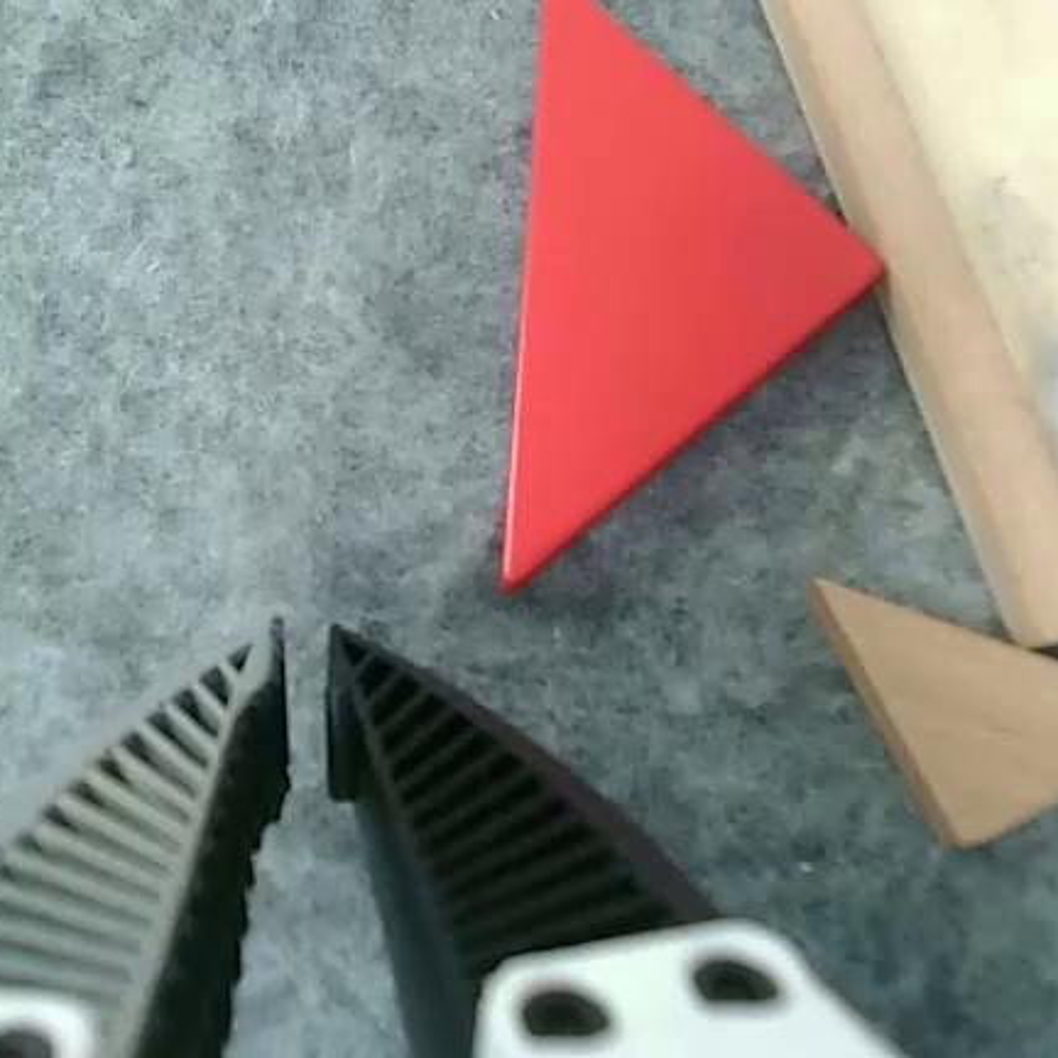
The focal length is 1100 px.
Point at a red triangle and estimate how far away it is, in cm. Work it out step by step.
Location: (647, 260)
Opposite edges: (523, 279), (850, 303)
Span in the image = sqrt((850 - 523)^2 + (303 - 279)^2) = 328 px
True span: about 4.3 cm
Depth = focal length * true span / span in the image = 1100 * 4.3 / 328 = 14.4 cm
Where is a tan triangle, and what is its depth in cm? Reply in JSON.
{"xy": [983, 718], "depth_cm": 13.3}
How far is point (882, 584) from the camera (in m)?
0.144
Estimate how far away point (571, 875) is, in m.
0.092
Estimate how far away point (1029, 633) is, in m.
0.136
